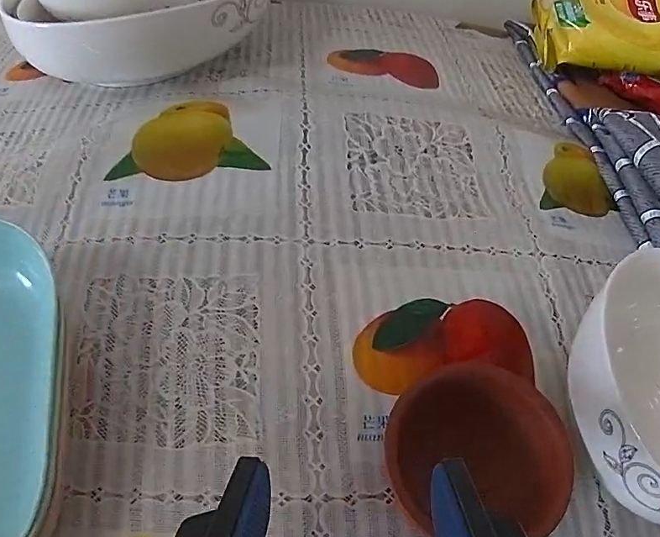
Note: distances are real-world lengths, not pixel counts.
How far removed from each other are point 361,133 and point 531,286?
0.134 meters

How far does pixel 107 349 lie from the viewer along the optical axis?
20.1 cm

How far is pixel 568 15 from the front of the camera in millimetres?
361

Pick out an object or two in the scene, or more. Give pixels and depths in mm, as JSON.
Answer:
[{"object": "fruit-print tablecloth", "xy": [190, 329], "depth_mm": 211}]

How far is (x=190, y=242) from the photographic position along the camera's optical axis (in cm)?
24.0

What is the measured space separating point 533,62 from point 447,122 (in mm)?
161

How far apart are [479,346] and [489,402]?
4.5cm

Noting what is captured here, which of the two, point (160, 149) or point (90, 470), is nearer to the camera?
point (90, 470)

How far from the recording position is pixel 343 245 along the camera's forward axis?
0.821 ft

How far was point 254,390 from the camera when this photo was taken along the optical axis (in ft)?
0.651

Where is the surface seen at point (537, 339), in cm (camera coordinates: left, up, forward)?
(-9.9, -3.2, 23.2)

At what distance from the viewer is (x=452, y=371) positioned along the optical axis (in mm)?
181

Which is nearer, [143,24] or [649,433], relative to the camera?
[649,433]

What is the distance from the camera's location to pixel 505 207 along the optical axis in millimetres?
286

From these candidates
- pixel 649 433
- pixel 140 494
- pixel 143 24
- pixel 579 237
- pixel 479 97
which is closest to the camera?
pixel 140 494

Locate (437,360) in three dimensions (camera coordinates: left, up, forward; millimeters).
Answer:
(-46, -39, 218)

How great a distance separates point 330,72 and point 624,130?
202mm

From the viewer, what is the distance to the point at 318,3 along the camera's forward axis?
438 millimetres
